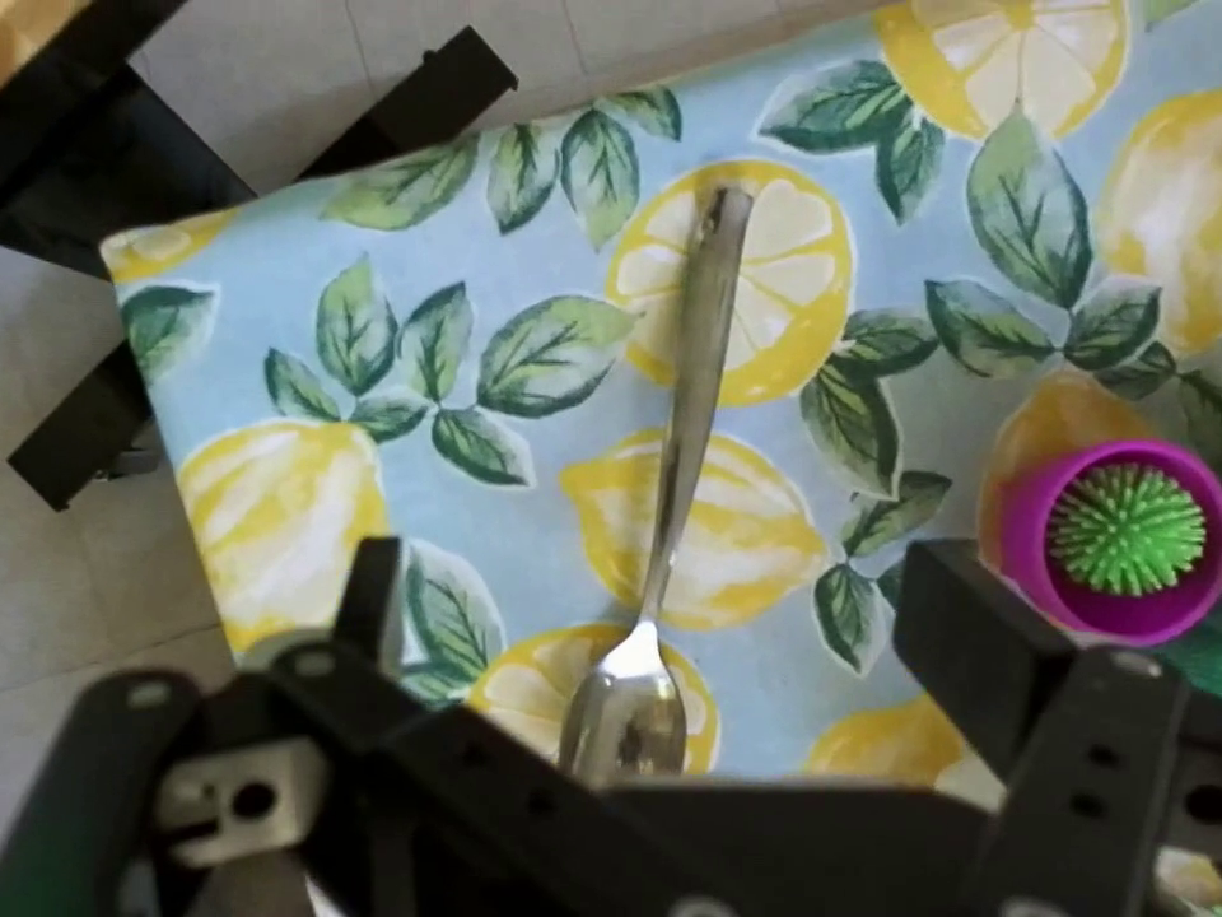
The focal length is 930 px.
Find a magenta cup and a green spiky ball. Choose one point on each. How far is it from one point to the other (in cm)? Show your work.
Magenta cup: pixel (1031, 547), depth ≈ 26.8 cm
Green spiky ball: pixel (1127, 529), depth ≈ 26.9 cm
Offset in the image plane ≈ 2.8 cm
Depth offset = 26.9 - 26.8 = 0.1 cm
Total distance = √(offset in the image plane² + depth offset²) = √(2.8² + 0.1²) = 2.8 cm
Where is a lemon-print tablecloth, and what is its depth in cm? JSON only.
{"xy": [503, 508], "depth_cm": 29.5}
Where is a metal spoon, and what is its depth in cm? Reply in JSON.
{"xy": [688, 434], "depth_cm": 29.0}
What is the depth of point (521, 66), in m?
1.023
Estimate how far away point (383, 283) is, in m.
0.289
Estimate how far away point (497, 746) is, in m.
0.092
